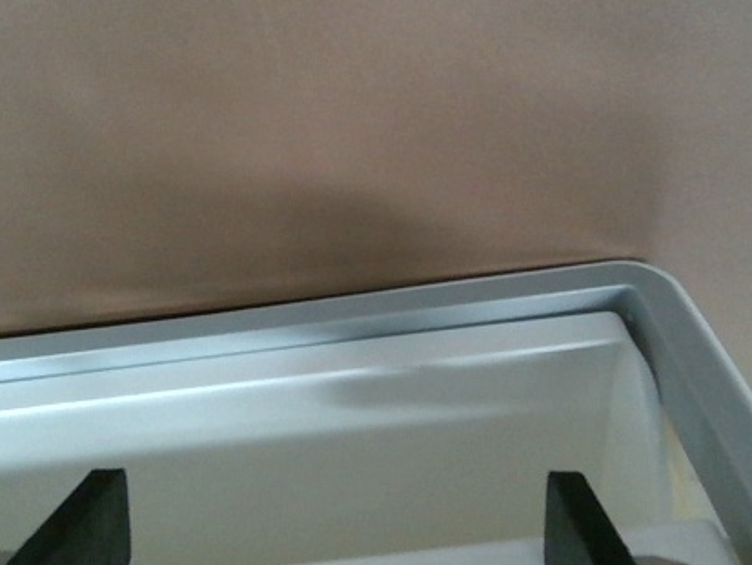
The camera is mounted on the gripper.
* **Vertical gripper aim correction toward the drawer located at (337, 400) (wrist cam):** up
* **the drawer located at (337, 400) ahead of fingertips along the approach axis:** 4.2 cm
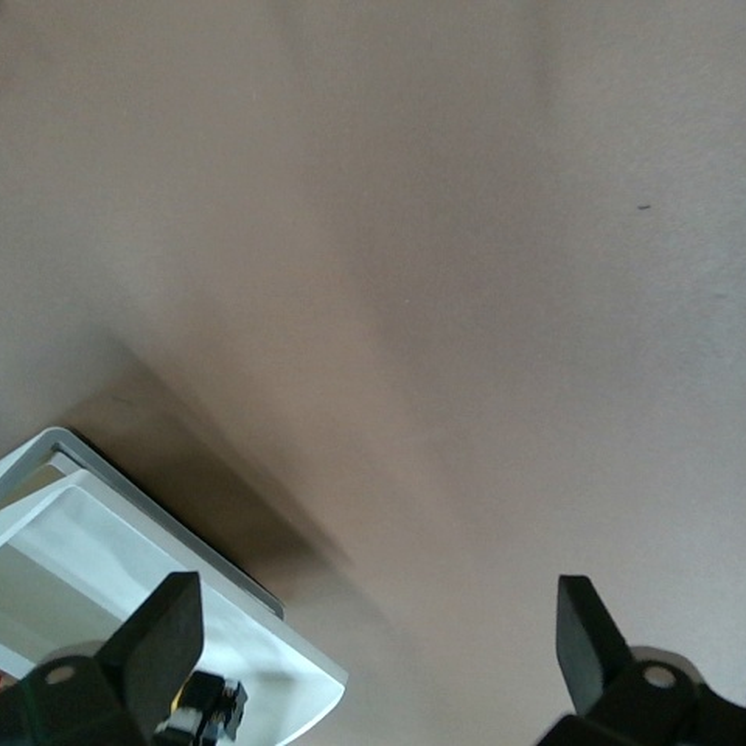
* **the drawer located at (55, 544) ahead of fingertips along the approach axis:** 30.6 cm
